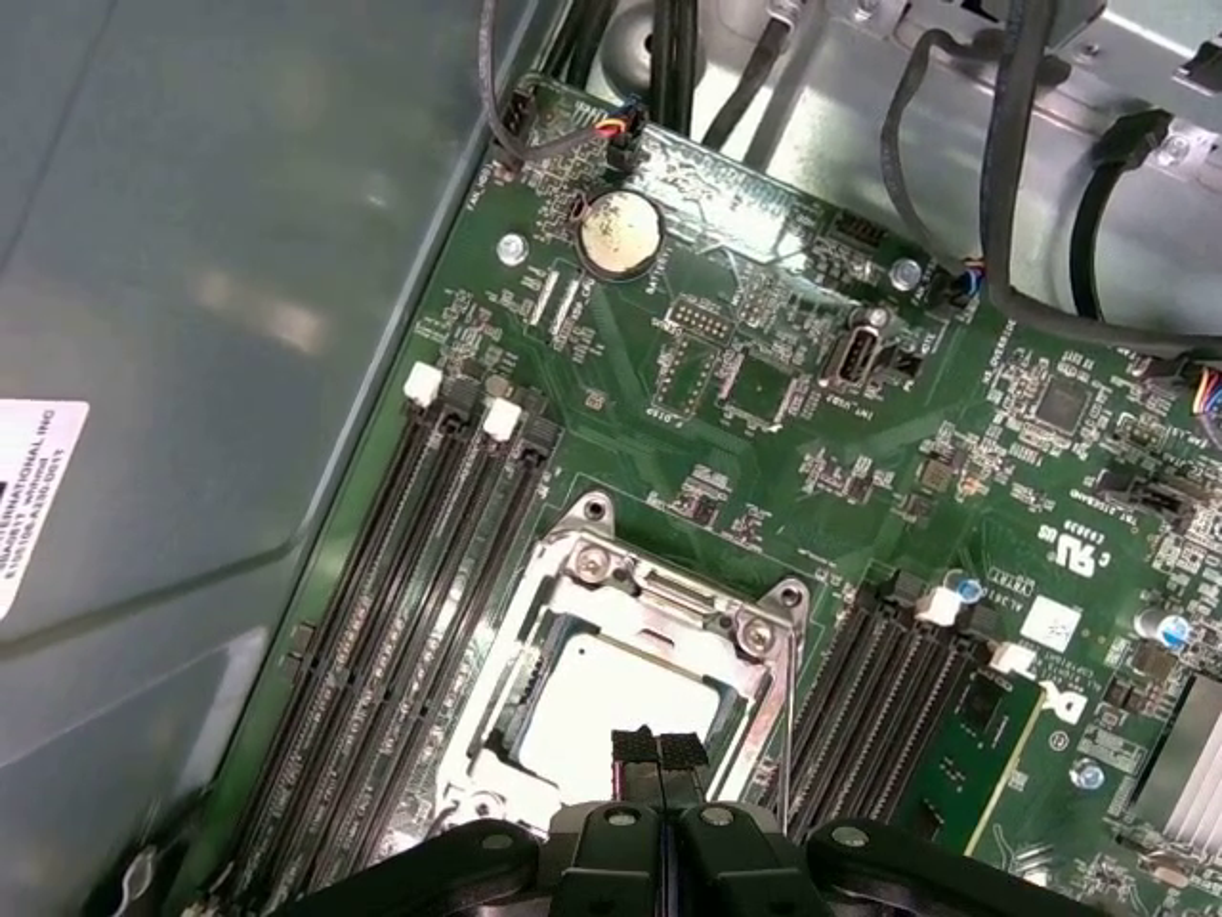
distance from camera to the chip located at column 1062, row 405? ~195 millimeters
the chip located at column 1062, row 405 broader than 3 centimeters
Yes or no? no
